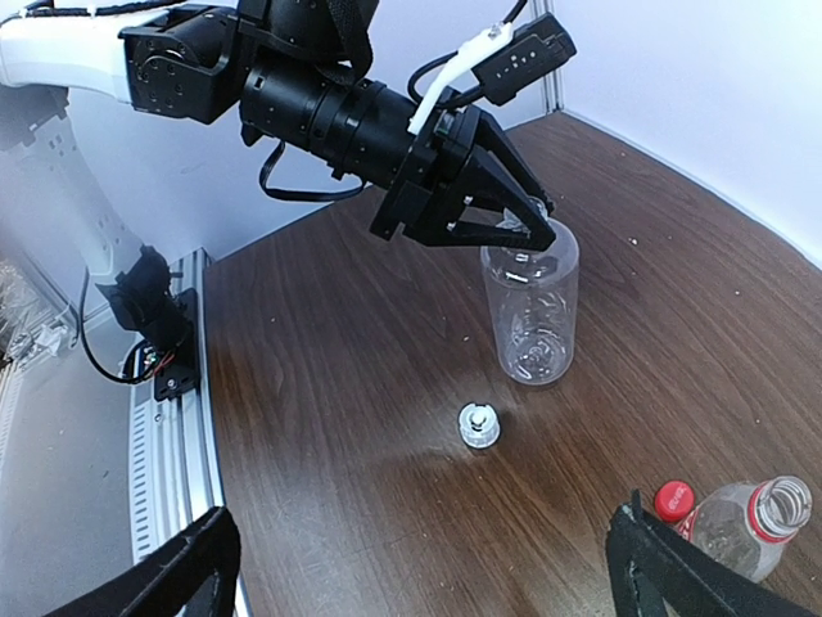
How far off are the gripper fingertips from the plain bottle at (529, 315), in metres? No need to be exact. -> roughly 0.24 metres
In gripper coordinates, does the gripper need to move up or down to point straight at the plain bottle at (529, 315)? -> down
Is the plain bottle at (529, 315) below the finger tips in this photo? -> no
